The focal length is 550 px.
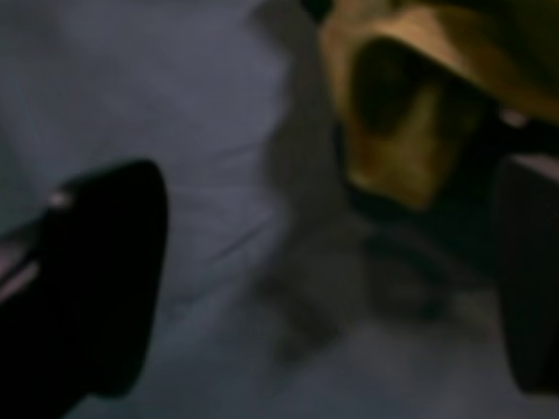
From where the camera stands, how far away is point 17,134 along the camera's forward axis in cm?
31.0

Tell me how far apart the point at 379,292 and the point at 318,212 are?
1.97 inches

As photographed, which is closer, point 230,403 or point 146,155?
point 230,403

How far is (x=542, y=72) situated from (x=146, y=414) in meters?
0.202

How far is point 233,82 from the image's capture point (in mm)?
310

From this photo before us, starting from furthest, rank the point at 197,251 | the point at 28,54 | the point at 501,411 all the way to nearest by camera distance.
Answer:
the point at 28,54
the point at 197,251
the point at 501,411

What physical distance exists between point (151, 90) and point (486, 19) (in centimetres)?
19.2

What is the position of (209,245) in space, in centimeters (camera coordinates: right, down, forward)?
(-3.2, 1.7, 26.2)

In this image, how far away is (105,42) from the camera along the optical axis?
13.22 inches

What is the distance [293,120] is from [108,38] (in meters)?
0.125

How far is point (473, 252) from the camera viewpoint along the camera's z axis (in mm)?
239

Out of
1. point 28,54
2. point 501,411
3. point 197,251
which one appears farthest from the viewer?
point 28,54

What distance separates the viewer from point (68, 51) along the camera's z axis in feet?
1.099

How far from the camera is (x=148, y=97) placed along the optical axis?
0.313 metres

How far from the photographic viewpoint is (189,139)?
0.969ft

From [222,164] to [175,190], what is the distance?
1.05 inches

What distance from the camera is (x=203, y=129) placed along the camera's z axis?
0.297 metres

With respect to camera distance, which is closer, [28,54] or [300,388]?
[300,388]

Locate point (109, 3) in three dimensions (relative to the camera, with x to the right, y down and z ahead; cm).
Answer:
(-10.0, -12.2, 35.1)

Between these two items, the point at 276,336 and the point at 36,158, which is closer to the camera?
the point at 276,336

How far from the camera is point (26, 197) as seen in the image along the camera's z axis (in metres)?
0.291

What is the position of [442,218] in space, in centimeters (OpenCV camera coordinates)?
(7.7, 0.4, 25.0)

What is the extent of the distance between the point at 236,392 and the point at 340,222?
0.294 feet
